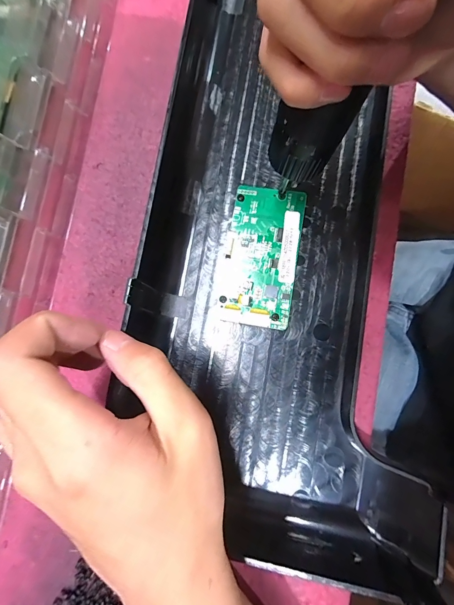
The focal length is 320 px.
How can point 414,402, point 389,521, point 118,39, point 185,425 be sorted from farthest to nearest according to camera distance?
point 414,402
point 118,39
point 389,521
point 185,425

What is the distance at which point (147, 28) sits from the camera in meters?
0.261

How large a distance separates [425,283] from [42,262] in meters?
0.386

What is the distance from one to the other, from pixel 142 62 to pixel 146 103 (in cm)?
3.7

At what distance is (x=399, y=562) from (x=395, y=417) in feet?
0.694

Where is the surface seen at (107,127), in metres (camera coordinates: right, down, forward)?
(-0.094, -0.138, 0.253)

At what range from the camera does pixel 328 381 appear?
0.207m

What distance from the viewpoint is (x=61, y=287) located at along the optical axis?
0.238 meters

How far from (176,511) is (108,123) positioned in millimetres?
267

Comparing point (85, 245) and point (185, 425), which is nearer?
point (185, 425)

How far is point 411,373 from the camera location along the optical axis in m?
0.346

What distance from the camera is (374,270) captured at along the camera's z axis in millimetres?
218

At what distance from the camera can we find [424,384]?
34.3cm

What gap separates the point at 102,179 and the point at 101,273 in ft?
0.244

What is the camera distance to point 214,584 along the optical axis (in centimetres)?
13.0

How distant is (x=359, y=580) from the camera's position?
0.520 ft

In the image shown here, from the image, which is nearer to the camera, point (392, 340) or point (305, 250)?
point (305, 250)

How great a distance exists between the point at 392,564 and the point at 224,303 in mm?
170

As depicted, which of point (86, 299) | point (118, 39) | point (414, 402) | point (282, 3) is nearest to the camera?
point (282, 3)

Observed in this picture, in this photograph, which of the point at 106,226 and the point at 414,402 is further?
the point at 414,402

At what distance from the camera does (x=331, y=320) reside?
213 mm

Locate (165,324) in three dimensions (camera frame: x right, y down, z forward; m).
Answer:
(-0.043, 0.015, 0.222)

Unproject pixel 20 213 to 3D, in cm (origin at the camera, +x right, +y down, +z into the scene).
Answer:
(-13.4, -5.7, 20.9)
